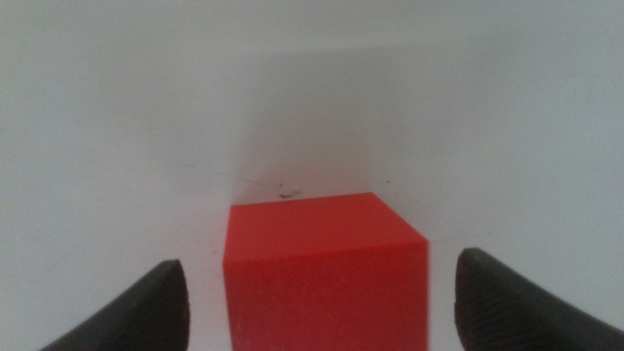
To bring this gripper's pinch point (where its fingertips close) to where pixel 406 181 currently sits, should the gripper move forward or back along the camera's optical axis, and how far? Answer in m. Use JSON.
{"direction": "forward", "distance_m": 0.032}

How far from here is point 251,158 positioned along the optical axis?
0.140 metres

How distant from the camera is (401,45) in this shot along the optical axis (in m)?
0.141

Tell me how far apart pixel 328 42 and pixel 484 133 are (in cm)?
6.2

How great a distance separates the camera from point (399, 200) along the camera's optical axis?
15.2 cm

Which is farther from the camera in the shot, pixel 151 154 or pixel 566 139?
pixel 566 139

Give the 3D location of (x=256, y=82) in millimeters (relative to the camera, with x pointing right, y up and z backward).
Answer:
(-18, 29, -136)

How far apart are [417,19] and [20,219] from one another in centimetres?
13.6

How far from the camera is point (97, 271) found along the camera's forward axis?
140mm

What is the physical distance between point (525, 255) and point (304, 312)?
100mm

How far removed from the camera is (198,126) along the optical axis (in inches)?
5.33

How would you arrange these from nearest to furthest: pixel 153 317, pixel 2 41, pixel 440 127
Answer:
1. pixel 153 317
2. pixel 2 41
3. pixel 440 127

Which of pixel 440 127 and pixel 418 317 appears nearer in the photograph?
pixel 418 317

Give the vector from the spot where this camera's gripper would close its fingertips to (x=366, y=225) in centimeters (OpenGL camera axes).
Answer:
(1.0, 1.5, -0.2)

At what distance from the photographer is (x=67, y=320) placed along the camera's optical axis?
0.142 meters

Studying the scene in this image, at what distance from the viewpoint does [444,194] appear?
6.06 inches

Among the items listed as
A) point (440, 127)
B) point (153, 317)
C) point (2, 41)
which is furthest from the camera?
point (440, 127)

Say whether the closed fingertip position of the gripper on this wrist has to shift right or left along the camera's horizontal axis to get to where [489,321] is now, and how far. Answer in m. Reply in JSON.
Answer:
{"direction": "right", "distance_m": 0.035}

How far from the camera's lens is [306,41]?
5.35 inches

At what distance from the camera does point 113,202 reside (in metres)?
0.136

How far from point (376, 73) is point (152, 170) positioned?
0.251 ft

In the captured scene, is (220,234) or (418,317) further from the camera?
(220,234)

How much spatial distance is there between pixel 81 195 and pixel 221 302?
5.6 cm

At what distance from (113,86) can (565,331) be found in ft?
0.415

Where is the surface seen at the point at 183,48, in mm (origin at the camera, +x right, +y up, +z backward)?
(-39, 38, -130)

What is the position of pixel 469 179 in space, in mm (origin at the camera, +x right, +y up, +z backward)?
(53, -1, -154)

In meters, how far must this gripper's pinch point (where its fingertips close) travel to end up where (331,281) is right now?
0.016
